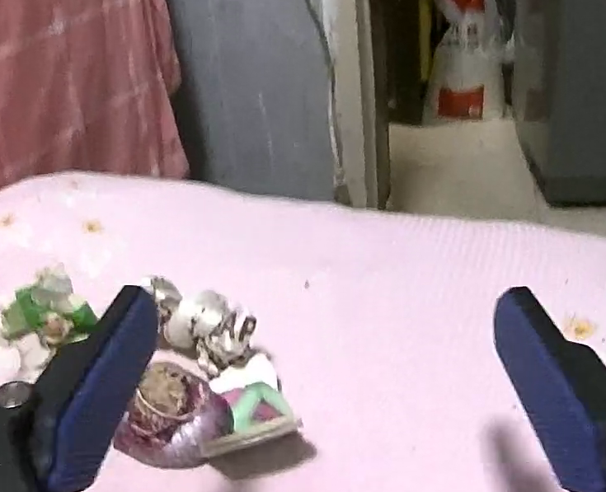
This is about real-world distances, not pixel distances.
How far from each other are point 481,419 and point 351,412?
48 millimetres

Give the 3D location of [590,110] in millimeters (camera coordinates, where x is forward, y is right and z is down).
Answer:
(902, 598, -261)

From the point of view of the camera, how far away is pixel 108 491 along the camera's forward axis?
157mm

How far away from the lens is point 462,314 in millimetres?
216

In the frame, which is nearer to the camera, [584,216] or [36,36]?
[36,36]

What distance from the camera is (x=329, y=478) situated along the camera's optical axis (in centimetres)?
16.1

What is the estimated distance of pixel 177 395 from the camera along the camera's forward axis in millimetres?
174

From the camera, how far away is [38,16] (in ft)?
1.313

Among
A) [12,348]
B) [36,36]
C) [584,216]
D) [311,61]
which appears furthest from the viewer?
[584,216]

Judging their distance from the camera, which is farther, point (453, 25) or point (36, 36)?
point (453, 25)

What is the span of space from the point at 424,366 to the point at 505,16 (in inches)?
58.16

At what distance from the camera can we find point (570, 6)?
0.785 metres

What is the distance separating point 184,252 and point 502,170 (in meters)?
1.148

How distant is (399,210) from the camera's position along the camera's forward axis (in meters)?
1.176

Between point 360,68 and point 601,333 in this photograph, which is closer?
point 601,333

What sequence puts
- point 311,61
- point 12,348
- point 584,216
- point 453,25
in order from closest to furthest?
point 12,348, point 311,61, point 584,216, point 453,25

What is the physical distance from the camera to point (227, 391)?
0.189m

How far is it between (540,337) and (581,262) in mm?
173

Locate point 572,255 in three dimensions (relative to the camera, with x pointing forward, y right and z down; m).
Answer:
(0.238, 0.139, 0.009)

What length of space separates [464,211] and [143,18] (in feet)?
2.764

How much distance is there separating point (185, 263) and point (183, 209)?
0.055 metres

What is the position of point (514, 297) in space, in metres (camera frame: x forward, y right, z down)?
(0.101, 0.045, 0.012)

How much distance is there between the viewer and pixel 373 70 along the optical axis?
2.241ft
